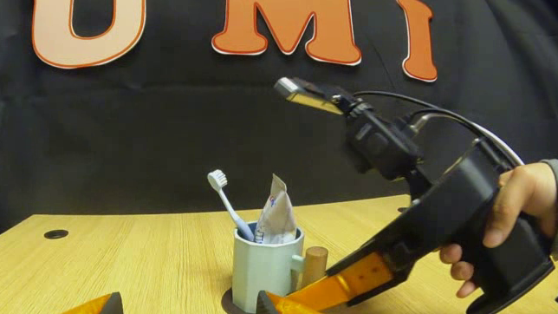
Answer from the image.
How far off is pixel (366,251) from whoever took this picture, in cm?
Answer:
It's 21.3 centimeters away.
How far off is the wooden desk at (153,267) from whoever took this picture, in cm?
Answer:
It's 36.2 centimeters away.
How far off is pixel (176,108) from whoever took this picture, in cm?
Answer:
It's 53.6 centimeters away.
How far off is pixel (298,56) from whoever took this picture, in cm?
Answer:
It's 60.8 centimeters away.
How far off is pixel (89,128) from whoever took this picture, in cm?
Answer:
It's 47.7 centimeters away.
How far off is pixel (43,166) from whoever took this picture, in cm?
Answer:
It's 44.9 centimeters away.
